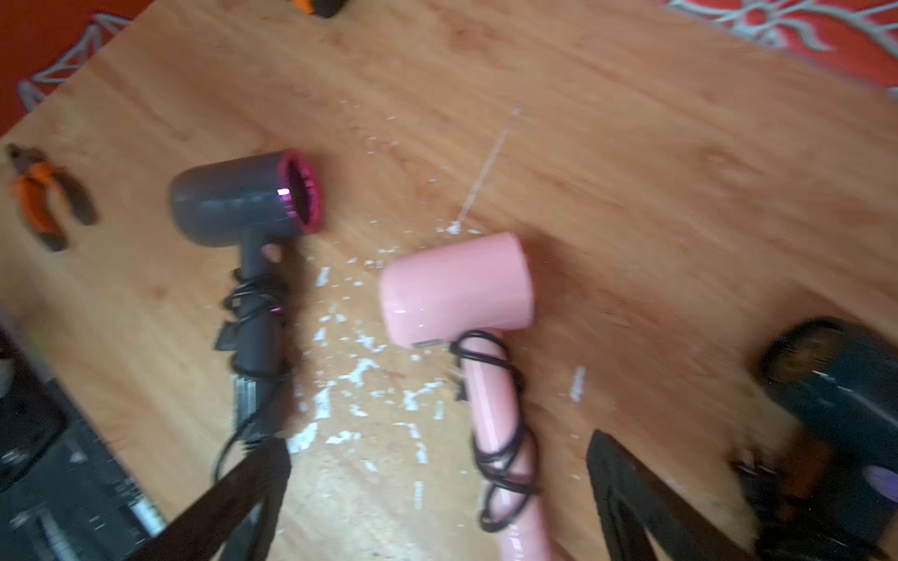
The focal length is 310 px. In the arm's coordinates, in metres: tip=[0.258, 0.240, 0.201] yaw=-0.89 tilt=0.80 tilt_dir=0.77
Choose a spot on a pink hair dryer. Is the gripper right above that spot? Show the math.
Pink hair dryer: at (456, 293)
Where the gripper would land: (459, 412)
Gap right in the picture ≈ 0.001 m
Gap up in the picture ≈ 0.079 m
Picture right, in the arm's axes = (cos(yaw), sin(yaw)) = (cos(-0.89), sin(-0.89)) = (0.629, -0.777)
Picture up, in the arm's axes = (-sin(yaw), cos(yaw)) = (0.777, 0.629)
Move = gap right × picture right + gap up × picture up = 0.001 × (0.629, -0.777) + 0.079 × (0.777, 0.629) = (0.062, 0.049) m
Target = tip + move = (0.258, 0.240) + (0.062, 0.049) = (0.320, 0.289) m
Length of the move = √(0.062² + 0.049²) = 0.079 m
Lined up (within 0.02 m)? 0.079 ≥ 0.02, so no
